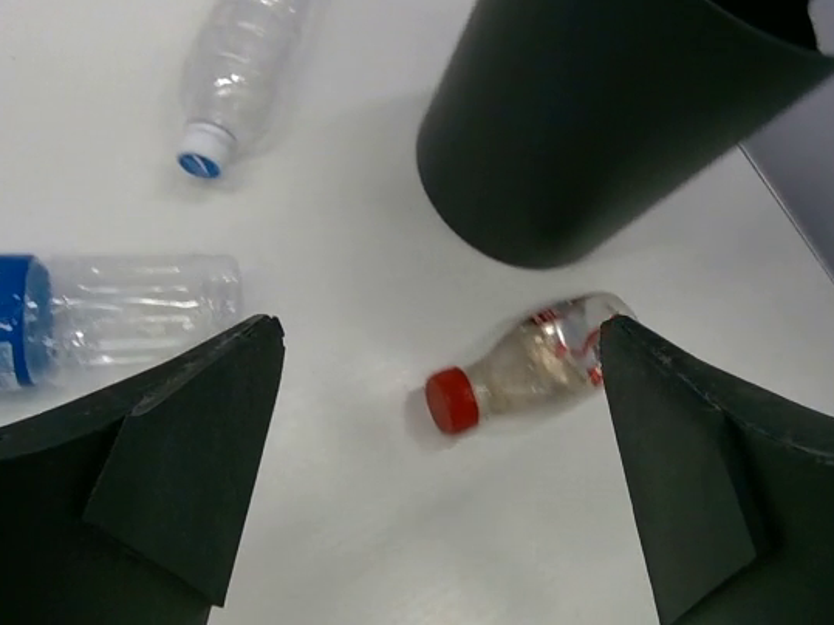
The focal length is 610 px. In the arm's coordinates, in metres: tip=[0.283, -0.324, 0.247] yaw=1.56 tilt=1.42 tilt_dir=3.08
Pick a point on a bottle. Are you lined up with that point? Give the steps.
Bottle: at (249, 36)
Spot straight below the gripper: (302, 485)
Gap right in the image ~ -0.078 m
Gap up in the image ~ 0.262 m
Image right, in the arm's axes = (cos(yaw), sin(yaw)) = (cos(1.56), sin(1.56)) = (0.011, 1.000)
Image up, in the arm's axes = (-sin(yaw), cos(yaw)) = (-1.000, 0.011)
Move = gap right * image right + gap up * image up = -0.078 * (0.011, 1.000) + 0.262 * (-1.000, 0.011) = (-0.263, -0.075) m
Goal = tip + move = (0.283, -0.324) + (-0.263, -0.075) = (0.020, -0.399) m
Distance to move = sqrt((-0.263)**2 + (-0.075)**2) = 0.273 m
Lined up (within 0.02 m)? 0.273 >= 0.02, so no
